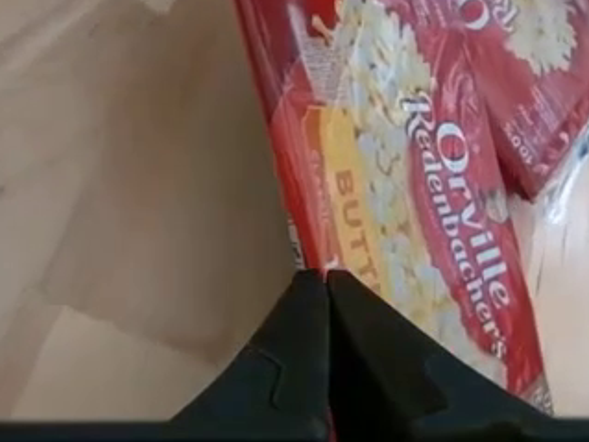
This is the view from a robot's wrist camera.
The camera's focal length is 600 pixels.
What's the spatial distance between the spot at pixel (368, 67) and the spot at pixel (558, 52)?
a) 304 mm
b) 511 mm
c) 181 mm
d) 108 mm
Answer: d
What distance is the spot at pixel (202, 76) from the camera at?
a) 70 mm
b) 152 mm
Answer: b
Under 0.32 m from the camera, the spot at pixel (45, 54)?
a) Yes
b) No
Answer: a
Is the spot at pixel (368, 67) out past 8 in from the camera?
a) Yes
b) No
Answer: b
